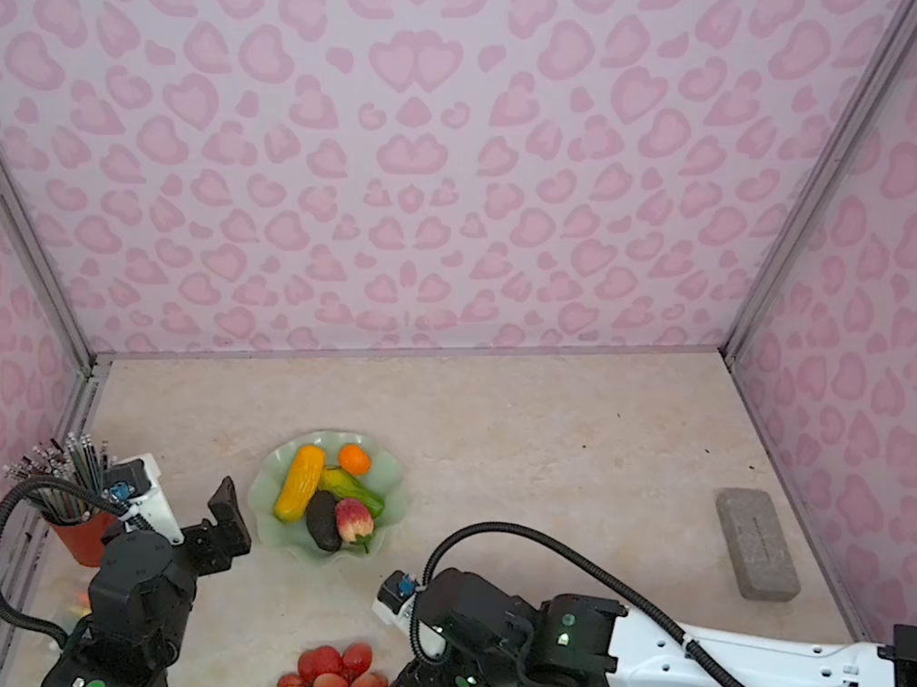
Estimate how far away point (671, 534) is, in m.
1.005
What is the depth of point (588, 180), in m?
1.016
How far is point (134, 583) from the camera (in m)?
0.526
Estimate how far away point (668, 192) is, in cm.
103.5
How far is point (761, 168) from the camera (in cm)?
99.9
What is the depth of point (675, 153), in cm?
98.4
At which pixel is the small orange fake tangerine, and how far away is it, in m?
(353, 456), 1.014 m
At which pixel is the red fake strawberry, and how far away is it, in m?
(353, 519), 0.937 m
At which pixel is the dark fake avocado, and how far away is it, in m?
(321, 507), 0.985 m
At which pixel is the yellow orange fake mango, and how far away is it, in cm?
(307, 473), 99.7 cm
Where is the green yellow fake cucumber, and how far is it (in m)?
(341, 486), 1.001 m
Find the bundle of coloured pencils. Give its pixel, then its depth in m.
(79, 457), 0.924 m
